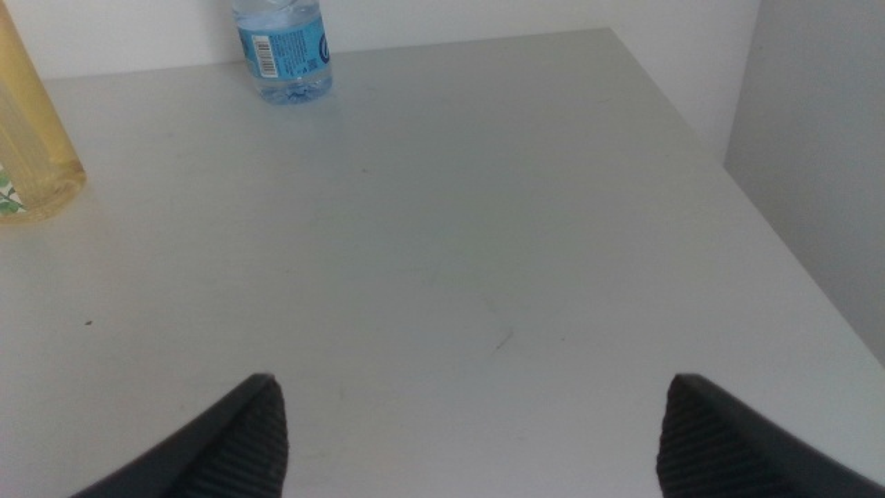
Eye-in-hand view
Compared with the jaws, the yellow tea bottle is off to the left.
Along where the gripper points, the separation between its tips and the yellow tea bottle is 0.302 m.
